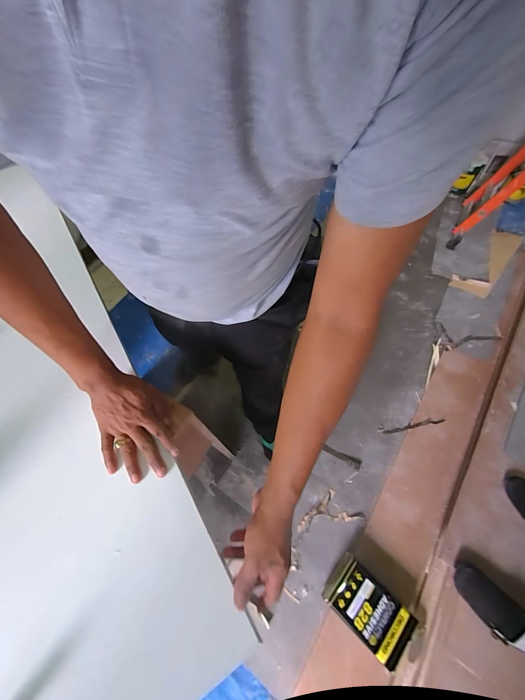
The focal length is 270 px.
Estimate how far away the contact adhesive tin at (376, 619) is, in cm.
91.3
